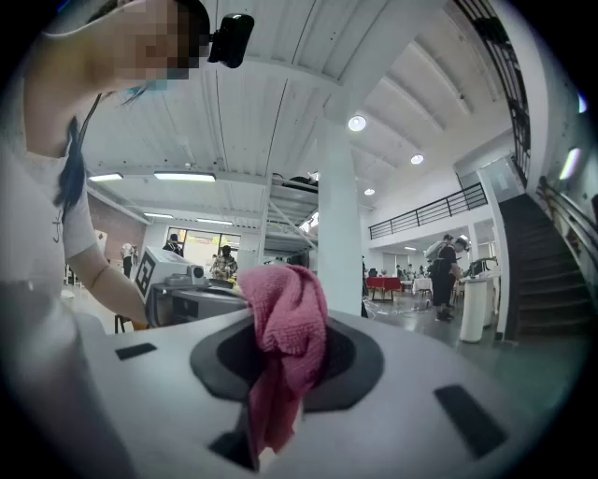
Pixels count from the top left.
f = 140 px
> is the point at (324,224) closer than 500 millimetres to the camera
no
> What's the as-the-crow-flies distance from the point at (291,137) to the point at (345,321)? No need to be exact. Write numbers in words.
two thousand one hundred thirty millimetres
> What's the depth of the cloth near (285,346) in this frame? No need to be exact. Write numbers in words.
sixty-six millimetres
